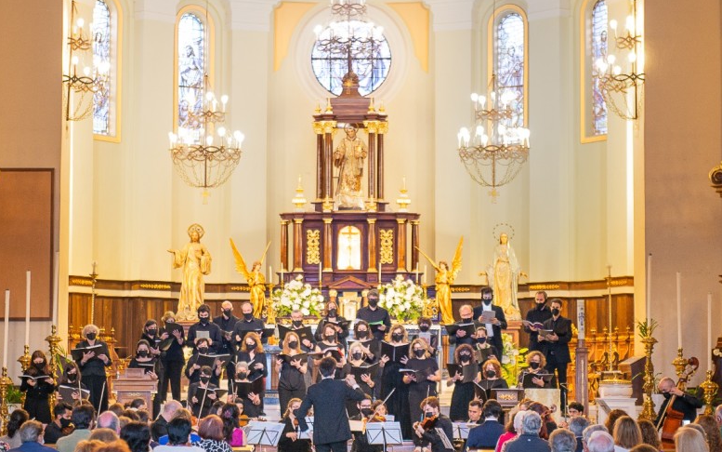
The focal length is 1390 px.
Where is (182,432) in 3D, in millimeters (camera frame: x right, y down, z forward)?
(-1337, 1543, 10410)

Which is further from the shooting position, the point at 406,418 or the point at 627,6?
the point at 627,6

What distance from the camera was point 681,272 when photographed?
19.2m

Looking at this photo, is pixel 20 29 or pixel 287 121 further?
pixel 287 121

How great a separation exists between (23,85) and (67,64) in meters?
2.45

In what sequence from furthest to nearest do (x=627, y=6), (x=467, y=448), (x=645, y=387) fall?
1. (x=627, y=6)
2. (x=645, y=387)
3. (x=467, y=448)

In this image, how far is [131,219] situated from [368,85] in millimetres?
5567

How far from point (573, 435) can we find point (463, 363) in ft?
21.9

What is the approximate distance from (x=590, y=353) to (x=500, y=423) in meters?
9.53

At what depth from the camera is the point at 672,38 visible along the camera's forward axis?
1942cm

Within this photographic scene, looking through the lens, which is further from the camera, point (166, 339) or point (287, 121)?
point (287, 121)

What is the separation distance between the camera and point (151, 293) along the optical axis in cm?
2450

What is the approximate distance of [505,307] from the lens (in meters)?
23.5

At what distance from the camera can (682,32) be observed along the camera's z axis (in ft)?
63.7

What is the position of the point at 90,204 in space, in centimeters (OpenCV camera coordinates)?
(-469, -38, 2408)

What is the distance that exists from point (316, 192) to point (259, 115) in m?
2.04

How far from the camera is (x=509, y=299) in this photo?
23.6 meters

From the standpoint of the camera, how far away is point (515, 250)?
84.6 ft

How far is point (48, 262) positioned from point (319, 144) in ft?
23.8

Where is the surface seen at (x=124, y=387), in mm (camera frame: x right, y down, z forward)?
(-3074, 2091, 18005)

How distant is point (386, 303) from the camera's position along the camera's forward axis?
21.8 metres

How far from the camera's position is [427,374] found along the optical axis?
17.8m

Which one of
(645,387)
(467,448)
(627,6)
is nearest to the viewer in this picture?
(467,448)
